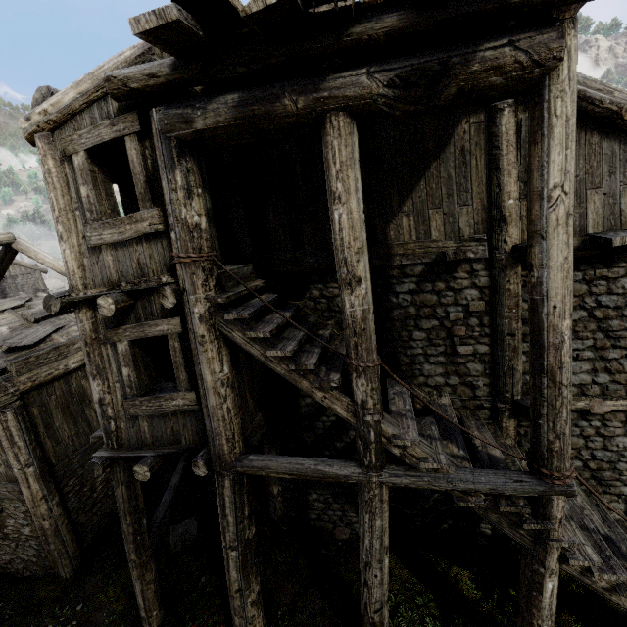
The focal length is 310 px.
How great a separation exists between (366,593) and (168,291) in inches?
221

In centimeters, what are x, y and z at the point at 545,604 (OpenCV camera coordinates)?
(326, 410, 441)

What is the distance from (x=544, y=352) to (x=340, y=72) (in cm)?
399

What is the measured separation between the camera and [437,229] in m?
5.67

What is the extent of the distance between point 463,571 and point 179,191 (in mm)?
8756

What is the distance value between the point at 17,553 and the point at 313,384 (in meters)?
9.89

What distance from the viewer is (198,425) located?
5.26 m

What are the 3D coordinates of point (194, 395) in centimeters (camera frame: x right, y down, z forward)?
(-191, 131, 504)

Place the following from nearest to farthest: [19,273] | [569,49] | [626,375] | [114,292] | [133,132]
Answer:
1. [569,49]
2. [133,132]
3. [114,292]
4. [626,375]
5. [19,273]

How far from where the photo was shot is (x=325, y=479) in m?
4.69

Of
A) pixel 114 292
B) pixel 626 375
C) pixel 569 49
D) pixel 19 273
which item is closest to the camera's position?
pixel 569 49

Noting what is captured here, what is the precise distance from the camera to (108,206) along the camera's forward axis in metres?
4.84

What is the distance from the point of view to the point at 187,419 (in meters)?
5.27

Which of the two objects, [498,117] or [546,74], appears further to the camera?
[498,117]

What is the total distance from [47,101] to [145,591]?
8755mm

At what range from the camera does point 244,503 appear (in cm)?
520

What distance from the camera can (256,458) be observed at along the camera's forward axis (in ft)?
16.3

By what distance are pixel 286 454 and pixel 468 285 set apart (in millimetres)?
5436

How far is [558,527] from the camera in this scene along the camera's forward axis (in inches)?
163

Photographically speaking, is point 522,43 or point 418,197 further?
point 418,197

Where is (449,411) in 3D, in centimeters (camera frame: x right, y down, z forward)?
(252, 183, 581)

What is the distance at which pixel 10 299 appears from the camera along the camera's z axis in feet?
29.9

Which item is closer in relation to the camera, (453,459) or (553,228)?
(553,228)
